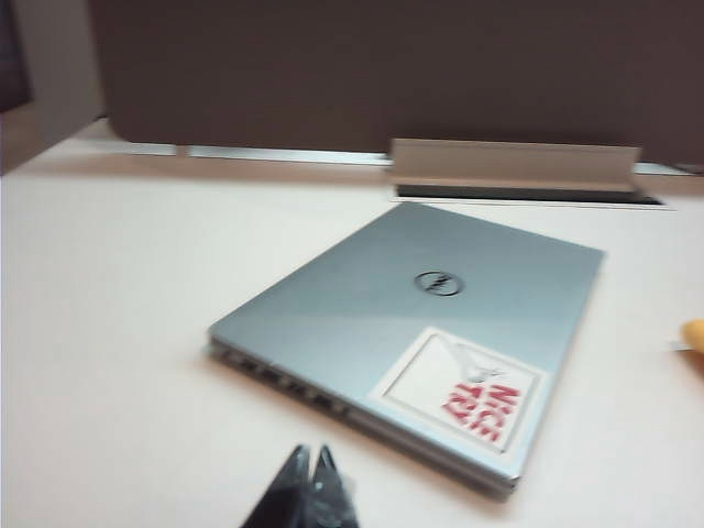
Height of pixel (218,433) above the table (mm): 0
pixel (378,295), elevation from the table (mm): 21
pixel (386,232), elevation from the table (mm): 21
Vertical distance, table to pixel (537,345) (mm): 20
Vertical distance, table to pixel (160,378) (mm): 0
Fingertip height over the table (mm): 158
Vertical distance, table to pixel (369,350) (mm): 21
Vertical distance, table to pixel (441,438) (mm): 20
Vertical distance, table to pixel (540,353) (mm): 20
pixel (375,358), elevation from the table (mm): 20
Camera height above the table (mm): 237
